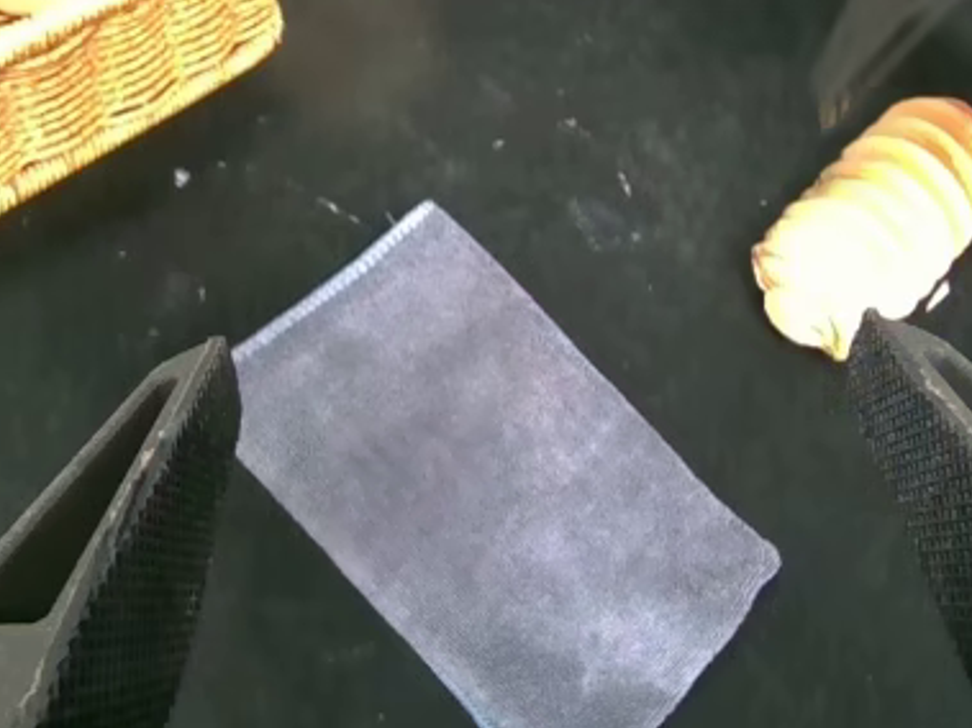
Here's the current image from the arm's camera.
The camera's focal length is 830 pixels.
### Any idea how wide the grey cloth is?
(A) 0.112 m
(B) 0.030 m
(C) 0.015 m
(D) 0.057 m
A

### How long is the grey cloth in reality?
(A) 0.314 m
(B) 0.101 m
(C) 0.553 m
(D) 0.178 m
D

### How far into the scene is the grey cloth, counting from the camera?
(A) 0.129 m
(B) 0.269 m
B

